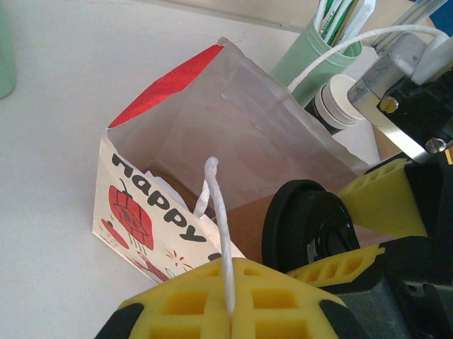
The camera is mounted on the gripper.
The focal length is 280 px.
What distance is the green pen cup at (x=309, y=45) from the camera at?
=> 463 mm.
